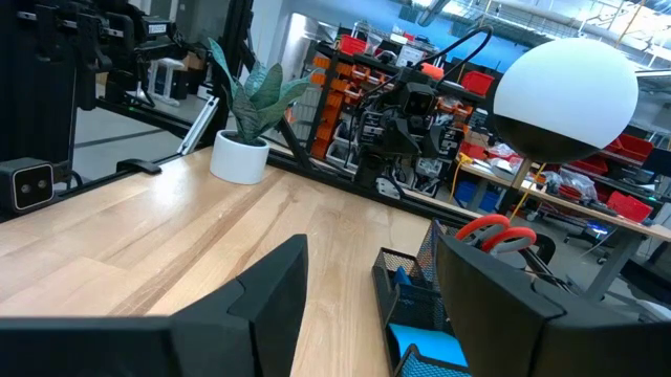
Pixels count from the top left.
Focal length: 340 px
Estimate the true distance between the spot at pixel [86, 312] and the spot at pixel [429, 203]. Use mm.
around 678 mm
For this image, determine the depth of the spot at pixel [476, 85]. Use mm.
around 2263 mm
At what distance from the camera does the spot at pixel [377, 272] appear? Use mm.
around 455 mm
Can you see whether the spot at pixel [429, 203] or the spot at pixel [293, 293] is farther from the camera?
the spot at pixel [429, 203]
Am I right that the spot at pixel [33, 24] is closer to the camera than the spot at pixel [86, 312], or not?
no
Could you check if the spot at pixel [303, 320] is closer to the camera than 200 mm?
no
